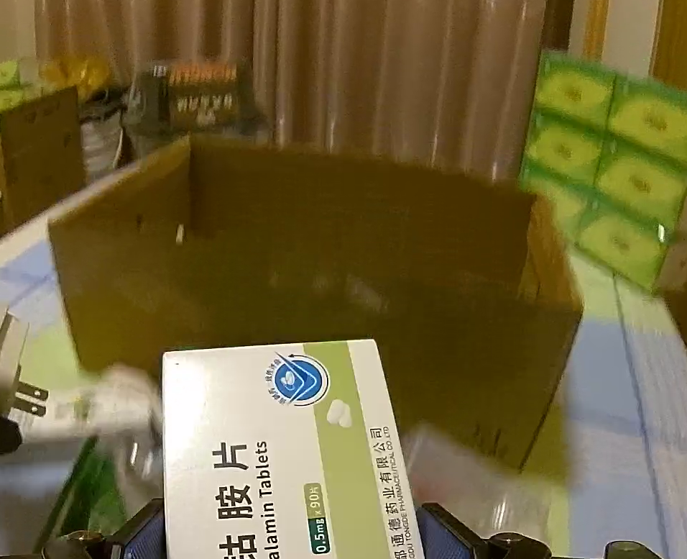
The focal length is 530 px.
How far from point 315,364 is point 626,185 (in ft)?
1.961

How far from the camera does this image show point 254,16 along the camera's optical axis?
146.9 centimetres

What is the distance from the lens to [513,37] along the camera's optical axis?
52.97 inches

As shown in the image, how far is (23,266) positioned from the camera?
52.1 cm

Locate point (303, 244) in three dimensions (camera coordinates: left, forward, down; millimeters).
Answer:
(39, 534, -35)

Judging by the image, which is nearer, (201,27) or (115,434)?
(115,434)

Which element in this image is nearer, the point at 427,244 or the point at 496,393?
the point at 496,393

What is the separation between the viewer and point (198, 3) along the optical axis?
4.871ft

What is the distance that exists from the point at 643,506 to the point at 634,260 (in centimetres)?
37.2

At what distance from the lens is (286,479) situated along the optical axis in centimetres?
11.9

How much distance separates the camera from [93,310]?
0.346m

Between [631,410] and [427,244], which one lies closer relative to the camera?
[631,410]

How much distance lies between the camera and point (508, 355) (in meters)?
0.290

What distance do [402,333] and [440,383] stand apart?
0.129ft

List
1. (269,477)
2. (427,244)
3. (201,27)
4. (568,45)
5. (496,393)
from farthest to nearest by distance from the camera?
(201,27) > (568,45) > (427,244) > (496,393) > (269,477)

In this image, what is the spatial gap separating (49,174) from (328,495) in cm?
143.5

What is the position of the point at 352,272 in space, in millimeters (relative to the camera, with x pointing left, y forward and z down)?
(-5, 289, -4)

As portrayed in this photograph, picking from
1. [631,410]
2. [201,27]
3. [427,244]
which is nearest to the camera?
[631,410]

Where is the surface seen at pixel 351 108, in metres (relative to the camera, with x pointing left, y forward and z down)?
(-0.031, 1.572, -0.514)

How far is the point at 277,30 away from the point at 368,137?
0.427 m

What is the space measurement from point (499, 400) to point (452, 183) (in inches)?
9.05

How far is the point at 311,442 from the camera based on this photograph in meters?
0.126

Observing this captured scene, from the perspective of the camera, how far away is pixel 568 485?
0.324 m
